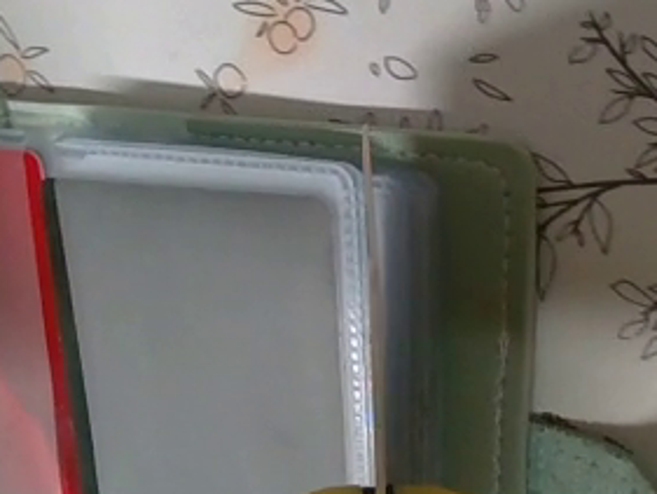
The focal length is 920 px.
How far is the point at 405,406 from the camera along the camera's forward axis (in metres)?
0.134

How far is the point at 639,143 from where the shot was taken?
0.371 ft

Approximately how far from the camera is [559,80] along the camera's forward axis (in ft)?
0.382

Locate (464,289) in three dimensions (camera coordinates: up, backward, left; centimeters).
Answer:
(-0.6, -12.9, -1.9)

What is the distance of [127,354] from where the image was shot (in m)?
0.158

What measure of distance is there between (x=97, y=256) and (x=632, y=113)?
0.091m

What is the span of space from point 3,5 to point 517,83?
101 mm

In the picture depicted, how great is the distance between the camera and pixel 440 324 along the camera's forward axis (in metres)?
0.132

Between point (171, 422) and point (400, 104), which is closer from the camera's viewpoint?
point (400, 104)

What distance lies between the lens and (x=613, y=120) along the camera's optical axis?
11.4 centimetres

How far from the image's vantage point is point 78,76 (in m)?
0.163

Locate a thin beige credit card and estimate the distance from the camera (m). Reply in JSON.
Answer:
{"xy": [375, 326], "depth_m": 0.131}

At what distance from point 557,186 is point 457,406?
0.036 m

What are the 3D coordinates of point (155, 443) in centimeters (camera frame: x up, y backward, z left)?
(-3.3, -16.0, 2.9)

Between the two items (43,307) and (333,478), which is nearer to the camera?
(333,478)

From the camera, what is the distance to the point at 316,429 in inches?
5.55

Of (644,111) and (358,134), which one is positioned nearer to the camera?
(644,111)

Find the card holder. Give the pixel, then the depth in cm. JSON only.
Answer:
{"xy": [468, 305], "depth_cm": 12.9}
